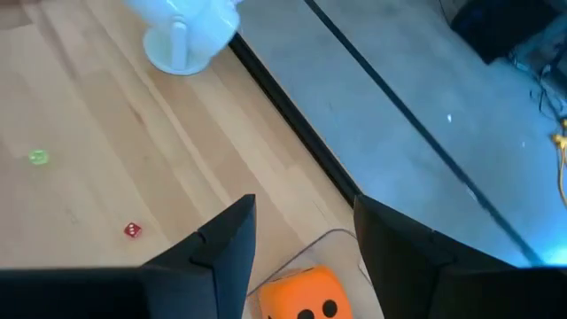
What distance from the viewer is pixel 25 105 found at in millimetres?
367

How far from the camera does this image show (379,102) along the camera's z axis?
5.928 ft

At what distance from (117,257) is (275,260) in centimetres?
19.1

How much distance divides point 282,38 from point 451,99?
1.26 m

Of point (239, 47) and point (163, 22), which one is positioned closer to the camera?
point (163, 22)

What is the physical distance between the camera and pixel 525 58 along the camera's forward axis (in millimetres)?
2496

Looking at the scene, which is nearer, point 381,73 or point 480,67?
point 381,73

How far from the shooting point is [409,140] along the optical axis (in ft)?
5.77

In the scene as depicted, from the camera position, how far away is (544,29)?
2.06 metres

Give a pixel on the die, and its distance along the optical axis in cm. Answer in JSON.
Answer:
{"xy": [301, 299], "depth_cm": 29.8}

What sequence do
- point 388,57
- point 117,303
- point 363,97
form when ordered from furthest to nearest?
point 388,57 → point 363,97 → point 117,303

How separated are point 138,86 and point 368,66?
1746mm

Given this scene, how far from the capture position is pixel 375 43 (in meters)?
2.01

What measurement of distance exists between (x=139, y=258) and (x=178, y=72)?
272mm

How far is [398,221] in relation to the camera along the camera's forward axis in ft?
0.27

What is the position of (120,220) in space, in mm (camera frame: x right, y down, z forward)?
(-198, 77, 349)

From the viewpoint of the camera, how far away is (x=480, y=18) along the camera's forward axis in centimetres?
222.3

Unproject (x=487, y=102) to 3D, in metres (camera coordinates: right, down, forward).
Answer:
(1.536, -0.408, 2.135)
